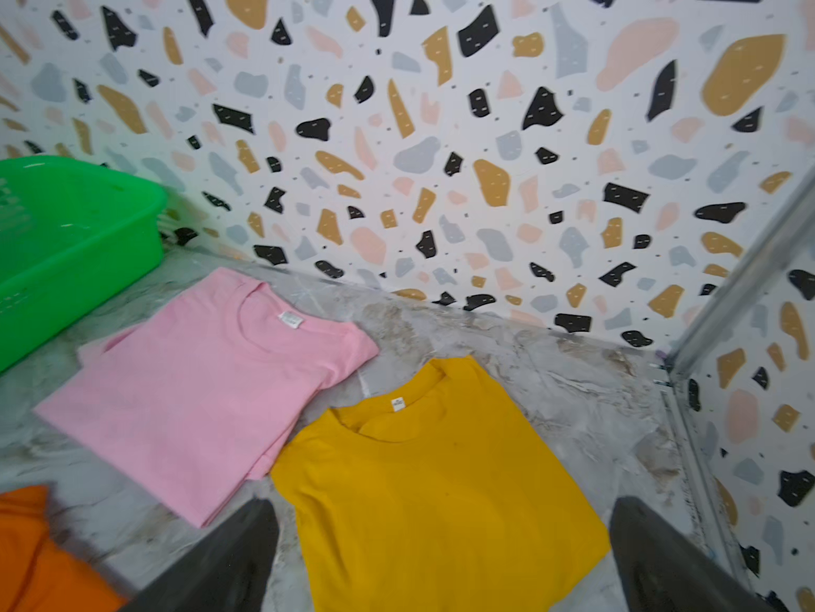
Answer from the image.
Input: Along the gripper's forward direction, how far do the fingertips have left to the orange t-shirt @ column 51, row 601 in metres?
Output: Still 0.079 metres.
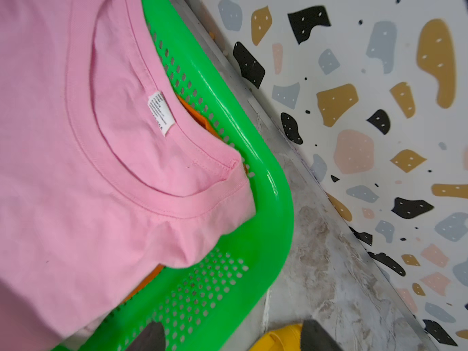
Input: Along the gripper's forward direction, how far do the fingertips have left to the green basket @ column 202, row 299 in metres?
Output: Still 0.071 metres.
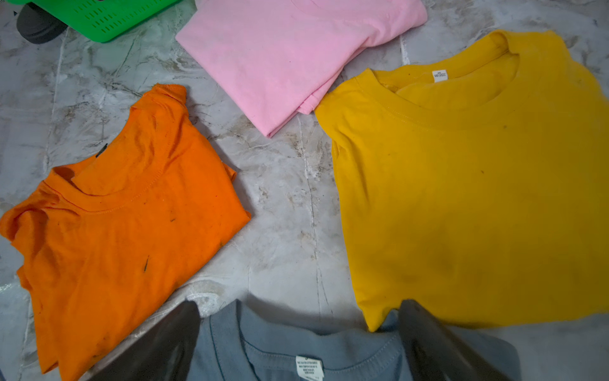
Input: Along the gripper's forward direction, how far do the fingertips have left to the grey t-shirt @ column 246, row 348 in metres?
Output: Still 0.044 metres.
